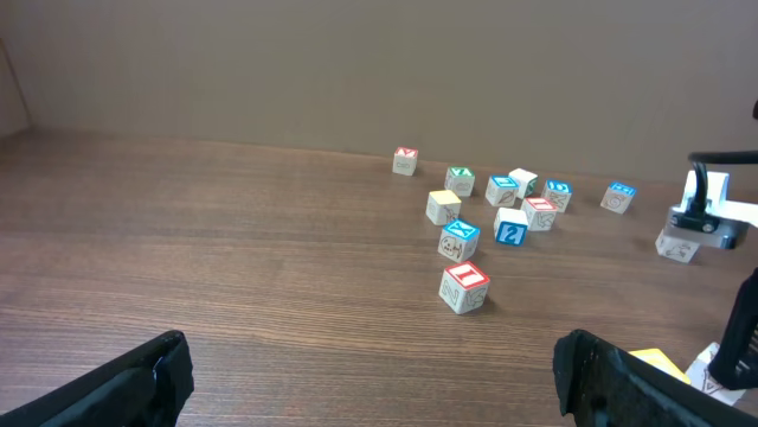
Estimate how far the pale cube at x=464, y=285 sits to the left or right of the gripper tips. Tell me briefly.
Maybe 72 mm to the right.
How far away does the pale cube at x=464, y=285 sit from the point where this was shot? Tell me briefly.
Estimated at 324 mm.
